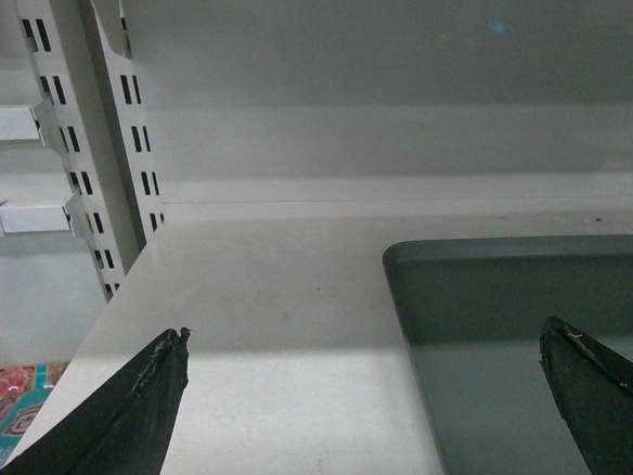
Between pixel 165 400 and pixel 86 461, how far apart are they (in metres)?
0.024

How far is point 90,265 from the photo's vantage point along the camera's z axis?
51.9 cm

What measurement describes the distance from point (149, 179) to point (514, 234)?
1.292 feet

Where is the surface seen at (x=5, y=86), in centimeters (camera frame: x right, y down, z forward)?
(-29.2, -14.3, 41.2)

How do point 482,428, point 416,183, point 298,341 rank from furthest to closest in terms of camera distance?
point 416,183 > point 298,341 > point 482,428

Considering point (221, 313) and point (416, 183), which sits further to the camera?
point (416, 183)

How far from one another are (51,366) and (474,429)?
554 mm

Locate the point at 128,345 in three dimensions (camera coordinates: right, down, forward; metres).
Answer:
(-0.139, 0.080, 0.323)

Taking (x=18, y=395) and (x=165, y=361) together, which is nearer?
(x=165, y=361)

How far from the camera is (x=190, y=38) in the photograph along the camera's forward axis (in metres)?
0.408

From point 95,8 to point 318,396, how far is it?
34.4 cm

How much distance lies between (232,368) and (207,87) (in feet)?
0.905

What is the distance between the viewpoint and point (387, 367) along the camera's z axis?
0.973 ft

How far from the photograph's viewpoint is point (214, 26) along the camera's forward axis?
0.405 meters

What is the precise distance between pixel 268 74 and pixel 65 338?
0.429 m

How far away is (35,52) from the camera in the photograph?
1.339 ft

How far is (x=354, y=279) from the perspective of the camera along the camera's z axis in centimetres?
39.0

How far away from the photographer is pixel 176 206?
19.14 inches

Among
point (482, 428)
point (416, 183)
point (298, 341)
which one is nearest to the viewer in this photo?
point (482, 428)

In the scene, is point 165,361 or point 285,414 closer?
point 165,361

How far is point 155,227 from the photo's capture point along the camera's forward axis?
50.3cm

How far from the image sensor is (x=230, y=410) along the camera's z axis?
0.268 m

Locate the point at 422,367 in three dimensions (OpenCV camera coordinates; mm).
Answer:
(70, 86, 290)
